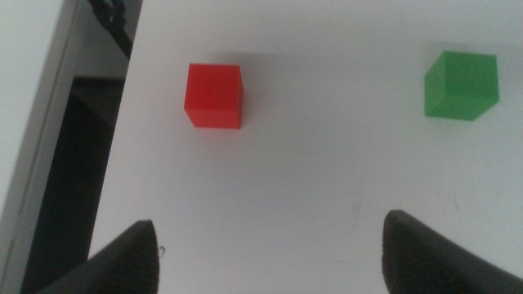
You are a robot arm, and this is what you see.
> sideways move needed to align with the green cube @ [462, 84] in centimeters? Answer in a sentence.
The horizontal offset in the image from the tool tip to the green cube @ [462, 84] is 18.2 centimeters to the right.
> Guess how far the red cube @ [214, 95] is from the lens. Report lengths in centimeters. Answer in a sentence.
From where the picture was taken, the red cube @ [214, 95] is about 34.9 centimeters away.
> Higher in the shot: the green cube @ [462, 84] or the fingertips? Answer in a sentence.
The green cube @ [462, 84] is higher in the shot.
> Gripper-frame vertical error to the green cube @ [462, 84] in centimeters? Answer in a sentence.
For the arm to point straight at the green cube @ [462, 84], its up/down shift in the gripper's own frame is 0.3 centimeters up.
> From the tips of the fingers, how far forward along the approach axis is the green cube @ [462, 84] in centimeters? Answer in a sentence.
Along where the gripper points, the separation between its tips and the green cube @ [462, 84] is 24.2 centimeters.
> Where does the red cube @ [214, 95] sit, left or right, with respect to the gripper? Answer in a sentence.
Relative to the gripper, the red cube @ [214, 95] is on the left.
